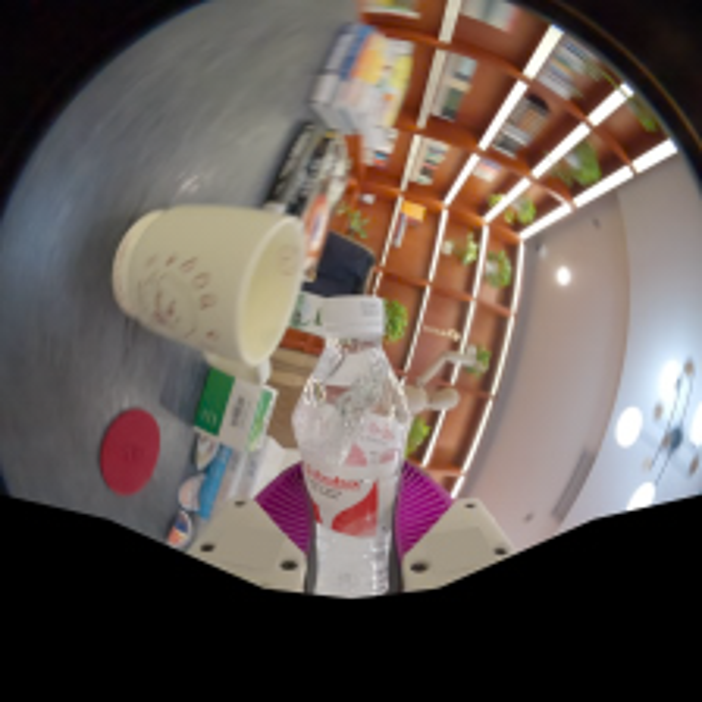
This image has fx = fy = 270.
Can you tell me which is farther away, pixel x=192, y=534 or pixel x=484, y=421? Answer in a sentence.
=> That's pixel x=484, y=421.
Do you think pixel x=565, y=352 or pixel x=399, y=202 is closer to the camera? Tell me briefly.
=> Should be pixel x=565, y=352.
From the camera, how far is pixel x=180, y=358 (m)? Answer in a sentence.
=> Pixel x=180, y=358 sits about 0.23 m away.
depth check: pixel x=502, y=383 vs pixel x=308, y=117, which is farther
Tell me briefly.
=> Probably pixel x=502, y=383.
